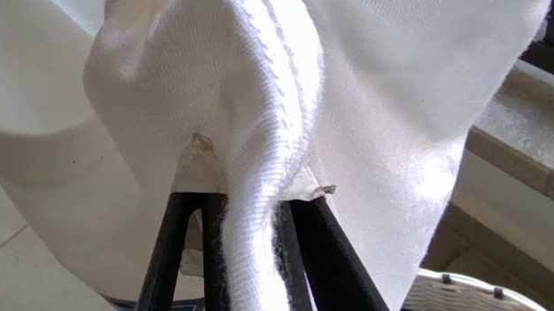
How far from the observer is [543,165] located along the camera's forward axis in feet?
2.031

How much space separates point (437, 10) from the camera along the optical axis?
108 mm

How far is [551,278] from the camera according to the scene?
2.514 feet

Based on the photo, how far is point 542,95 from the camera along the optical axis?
2.185 ft

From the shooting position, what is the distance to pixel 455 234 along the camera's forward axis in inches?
35.31
